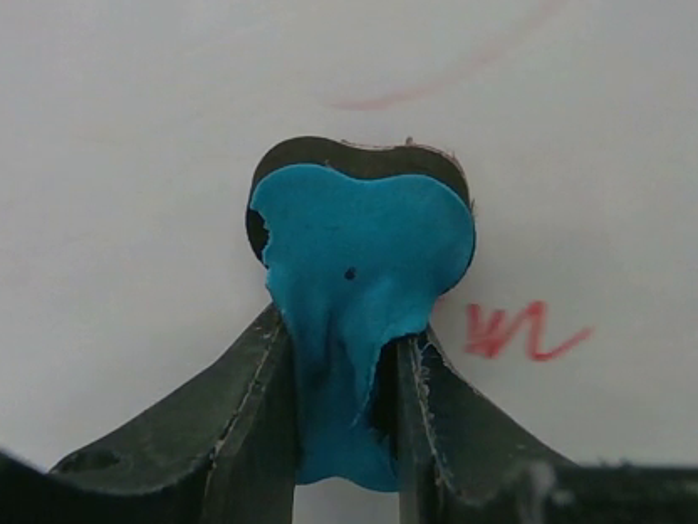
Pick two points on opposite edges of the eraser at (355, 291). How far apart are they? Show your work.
Actual span ≈ 5.3 cm
Edge pixels: (337, 477), (367, 179)
Span in pixels = √((367 − 337)² + (477 − 179)²) = 300 px
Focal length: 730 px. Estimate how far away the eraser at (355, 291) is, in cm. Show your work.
Depth = focal length × actual span / span in pixels = 730 × 5.3 / 300 = 12.9 cm
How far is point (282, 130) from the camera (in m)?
0.142
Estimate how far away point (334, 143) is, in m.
0.126
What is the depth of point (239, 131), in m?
0.142
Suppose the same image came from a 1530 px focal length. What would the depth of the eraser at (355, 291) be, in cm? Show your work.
Depth = focal length × actual span / span in pixels = 1530 × 5.3 / 300 = 27.0 cm
